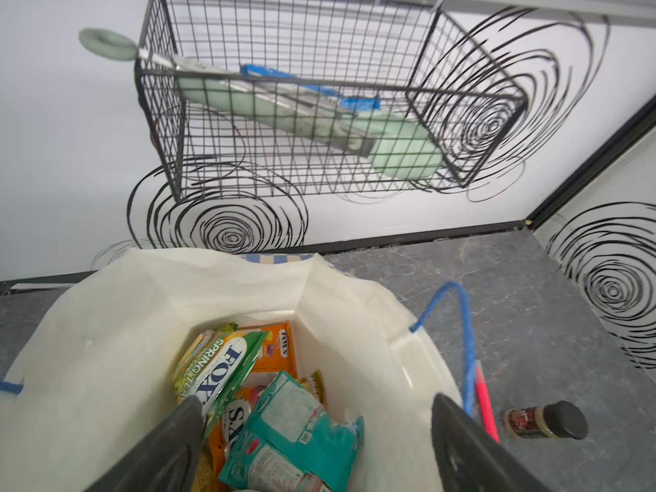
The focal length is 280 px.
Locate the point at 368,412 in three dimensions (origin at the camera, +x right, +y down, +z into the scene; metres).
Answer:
(0.046, 0.177, 0.311)

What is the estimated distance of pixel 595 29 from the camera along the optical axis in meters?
0.392

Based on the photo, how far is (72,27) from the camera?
26.0 centimetres

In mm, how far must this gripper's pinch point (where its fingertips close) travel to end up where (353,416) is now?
288

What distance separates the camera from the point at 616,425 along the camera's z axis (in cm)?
47.4

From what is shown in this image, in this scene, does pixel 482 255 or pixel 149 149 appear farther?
pixel 482 255

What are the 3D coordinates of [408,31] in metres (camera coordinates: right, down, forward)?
(0.087, -0.217, 0.303)

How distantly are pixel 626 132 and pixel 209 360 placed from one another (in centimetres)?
82.2

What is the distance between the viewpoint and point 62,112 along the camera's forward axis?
0.312 meters

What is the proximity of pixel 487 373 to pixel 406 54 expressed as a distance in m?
0.482

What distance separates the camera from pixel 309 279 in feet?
0.983

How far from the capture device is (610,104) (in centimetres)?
50.7

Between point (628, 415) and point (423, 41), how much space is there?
65.7cm

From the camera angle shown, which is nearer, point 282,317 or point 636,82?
point 282,317

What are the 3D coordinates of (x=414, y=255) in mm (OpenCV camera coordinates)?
(187, 20, 605)

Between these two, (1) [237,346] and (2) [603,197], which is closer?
(1) [237,346]

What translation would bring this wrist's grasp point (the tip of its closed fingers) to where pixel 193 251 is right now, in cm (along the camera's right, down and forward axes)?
(-10.7, -4.7, 12.9)

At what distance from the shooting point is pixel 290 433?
12.36 inches

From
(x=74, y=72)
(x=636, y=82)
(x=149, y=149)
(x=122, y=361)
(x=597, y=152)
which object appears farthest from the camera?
(x=597, y=152)

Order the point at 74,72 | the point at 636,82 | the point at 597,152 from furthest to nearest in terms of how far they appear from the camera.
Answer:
1. the point at 597,152
2. the point at 636,82
3. the point at 74,72

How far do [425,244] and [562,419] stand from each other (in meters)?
0.349

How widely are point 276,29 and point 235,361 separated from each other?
0.331 m

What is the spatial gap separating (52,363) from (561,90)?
698mm

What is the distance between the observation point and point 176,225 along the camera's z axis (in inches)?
18.97

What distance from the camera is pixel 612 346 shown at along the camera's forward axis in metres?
0.558

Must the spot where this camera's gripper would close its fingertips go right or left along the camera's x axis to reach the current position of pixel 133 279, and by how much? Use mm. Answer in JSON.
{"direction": "left", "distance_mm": 162}

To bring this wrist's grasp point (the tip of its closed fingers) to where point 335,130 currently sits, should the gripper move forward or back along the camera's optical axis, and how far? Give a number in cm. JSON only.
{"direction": "forward", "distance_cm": 10.0}
